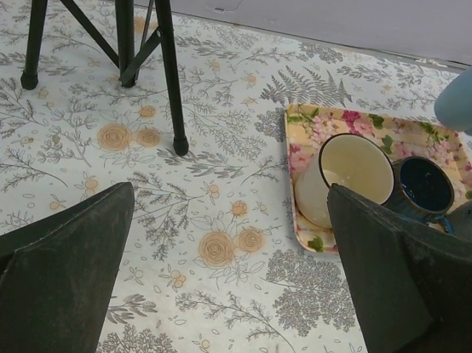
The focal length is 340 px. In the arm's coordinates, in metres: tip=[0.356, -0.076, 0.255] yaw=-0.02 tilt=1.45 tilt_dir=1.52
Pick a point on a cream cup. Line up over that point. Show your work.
Cream cup: pixel (348, 161)
Going straight down, the gripper lands at: (175, 289)
Gap right in the picture ≈ 0.183 m
Gap up in the picture ≈ 0.141 m
Picture right, in the arm's axes = (cos(yaw), sin(yaw)) = (cos(-0.02), sin(-0.02)) = (1.000, -0.020)
Picture up, in the arm's axes = (-sin(yaw), cos(yaw)) = (0.020, 1.000)
Move = gap right × picture right + gap up × picture up = 0.183 × (1.000, -0.020) + 0.141 × (0.020, 1.000) = (0.186, 0.137) m
Target = tip + move = (0.356, -0.076) + (0.186, 0.137) = (0.542, 0.061) m
Length of the move = √(0.186² + 0.137²) = 0.231 m
Lined up already (within 0.02 m)? 0.231 ≥ 0.02, so no
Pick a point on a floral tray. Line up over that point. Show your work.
Floral tray: pixel (312, 123)
Going straight down, the gripper lands at: (175, 289)
Gap right in the picture ≈ 0.172 m
Gap up in the picture ≈ 0.231 m
Picture right, in the arm's axes = (cos(yaw), sin(yaw)) = (cos(-0.02), sin(-0.02)) = (1.000, -0.020)
Picture up, in the arm's axes = (-sin(yaw), cos(yaw)) = (0.020, 1.000)
Move = gap right × picture right + gap up × picture up = 0.172 × (1.000, -0.020) + 0.231 × (0.020, 1.000) = (0.177, 0.228) m
Target = tip + move = (0.356, -0.076) + (0.177, 0.228) = (0.533, 0.152) m
Length of the move = √(0.177² + 0.228²) = 0.289 m
Lined up already (within 0.02 m)? 0.289 ≥ 0.02, so no
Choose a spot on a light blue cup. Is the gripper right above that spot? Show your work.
Light blue cup: pixel (461, 111)
Going straight down, the gripper lands at: (175, 289)
Gap right in the picture ≈ 0.320 m
Gap up in the picture ≈ 0.201 m
Picture right, in the arm's axes = (cos(yaw), sin(yaw)) = (cos(-0.02), sin(-0.02)) = (1.000, -0.020)
Picture up, in the arm's axes = (-sin(yaw), cos(yaw)) = (0.020, 1.000)
Move = gap right × picture right + gap up × picture up = 0.320 × (1.000, -0.020) + 0.201 × (0.020, 1.000) = (0.324, 0.195) m
Target = tip + move = (0.356, -0.076) + (0.324, 0.195) = (0.680, 0.119) m
Length of the move = √(0.324² + 0.195²) = 0.378 m
Lined up (within 0.02 m)? 0.378 ≥ 0.02, so no
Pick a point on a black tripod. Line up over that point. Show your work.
Black tripod: pixel (124, 59)
Going straight down, the gripper lands at: (175, 289)
Gap right in the picture ≈ -0.092 m
Gap up in the picture ≈ 0.240 m
Picture right, in the arm's axes = (cos(yaw), sin(yaw)) = (cos(-0.02), sin(-0.02)) = (1.000, -0.020)
Picture up, in the arm's axes = (-sin(yaw), cos(yaw)) = (0.020, 1.000)
Move = gap right × picture right + gap up × picture up = -0.092 × (1.000, -0.020) + 0.240 × (0.020, 1.000) = (-0.087, 0.242) m
Target = tip + move = (0.356, -0.076) + (-0.087, 0.242) = (0.269, 0.166) m
Length of the move = √((-0.087)² + 0.242²) = 0.257 m
Lined up already (within 0.02 m)? 0.257 ≥ 0.02, so no
